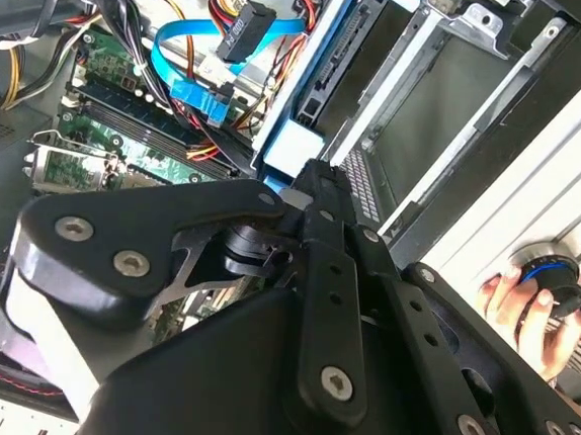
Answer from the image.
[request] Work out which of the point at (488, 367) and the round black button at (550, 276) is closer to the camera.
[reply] The point at (488, 367)
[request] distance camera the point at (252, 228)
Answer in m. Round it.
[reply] About 0.10 metres
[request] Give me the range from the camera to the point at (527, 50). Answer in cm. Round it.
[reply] About 16 centimetres
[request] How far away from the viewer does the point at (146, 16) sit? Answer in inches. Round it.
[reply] About 12 inches
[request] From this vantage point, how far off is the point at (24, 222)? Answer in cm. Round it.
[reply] About 7 centimetres
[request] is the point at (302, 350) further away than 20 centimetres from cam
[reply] No
